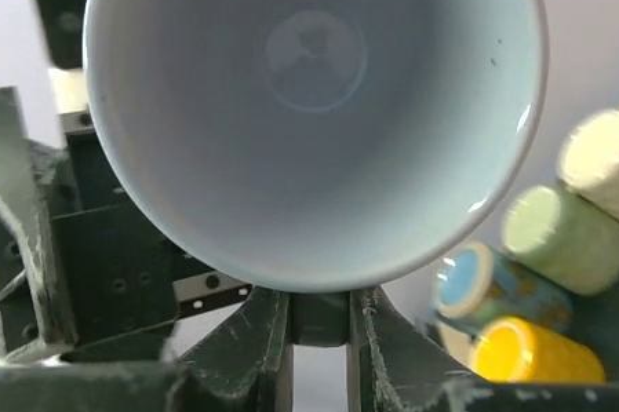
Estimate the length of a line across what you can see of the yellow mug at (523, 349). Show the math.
True size ≈ 10.4 cm
Edge pixels: (475, 348), (592, 352)
Apparent size = √((592 - 475)² + (352 - 348)²) = 117 px
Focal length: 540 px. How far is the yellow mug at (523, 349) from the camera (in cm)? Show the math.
Depth = focal length × true size / apparent size = 540 × 10.4 / 117 = 48.0 cm
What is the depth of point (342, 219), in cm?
12.6
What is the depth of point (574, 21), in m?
0.604
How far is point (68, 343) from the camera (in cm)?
17.5
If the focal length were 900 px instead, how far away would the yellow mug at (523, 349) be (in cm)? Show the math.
Depth = focal length × true size / apparent size = 900 × 10.4 / 117 = 80.0 cm
